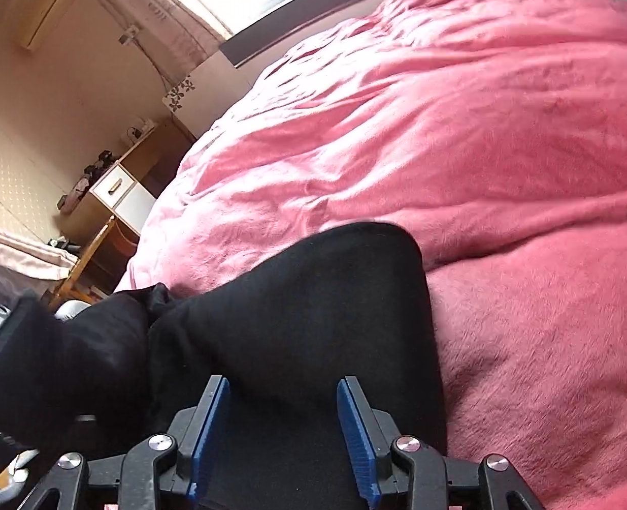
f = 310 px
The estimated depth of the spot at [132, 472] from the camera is 0.052 meters.
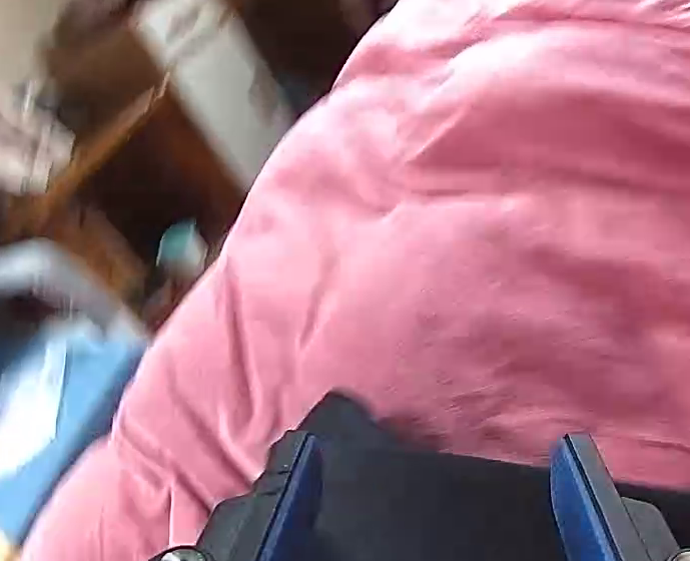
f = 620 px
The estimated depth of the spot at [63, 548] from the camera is 0.402 meters.
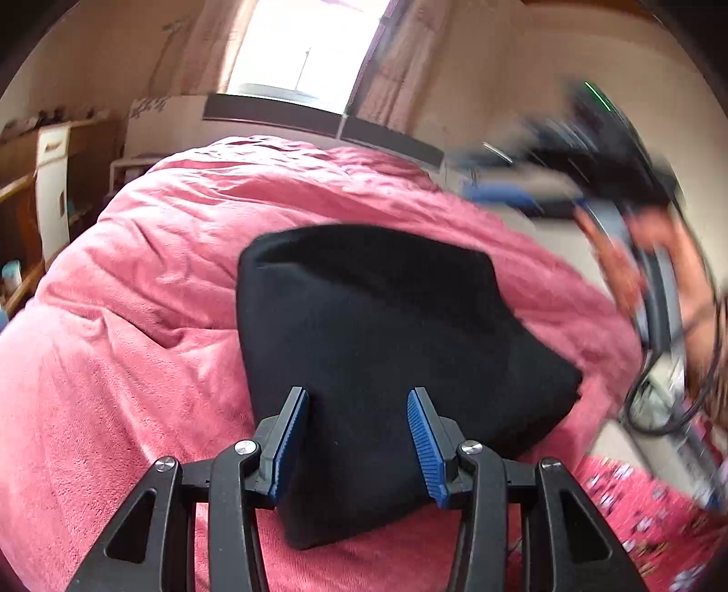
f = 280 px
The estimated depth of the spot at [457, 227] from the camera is 0.659 meters.
